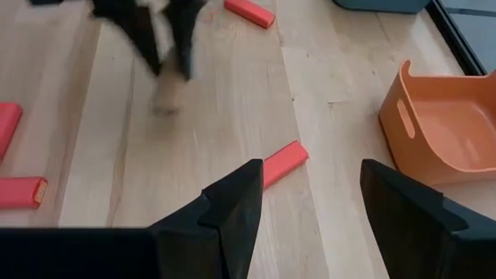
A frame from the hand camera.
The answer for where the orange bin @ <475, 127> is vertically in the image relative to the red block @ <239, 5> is down.
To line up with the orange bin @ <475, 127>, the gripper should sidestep right.
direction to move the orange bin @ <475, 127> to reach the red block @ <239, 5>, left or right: left
